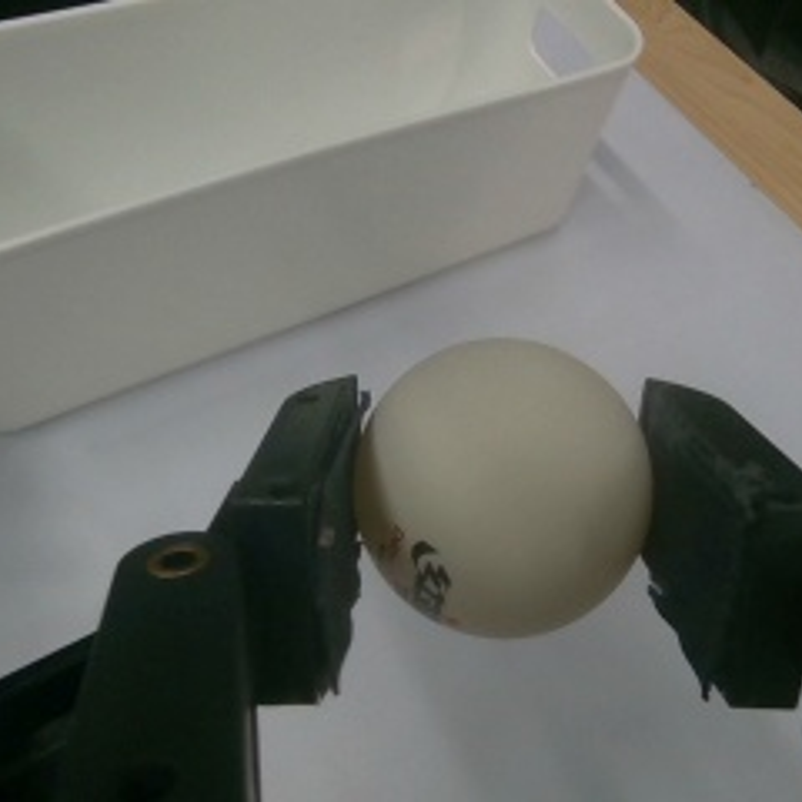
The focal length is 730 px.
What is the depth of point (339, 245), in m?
0.264
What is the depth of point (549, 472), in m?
0.081
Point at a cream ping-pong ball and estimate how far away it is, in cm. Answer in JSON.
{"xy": [502, 486], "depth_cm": 8.0}
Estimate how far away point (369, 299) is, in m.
0.312
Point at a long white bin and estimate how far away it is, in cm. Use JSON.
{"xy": [252, 172], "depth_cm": 21.4}
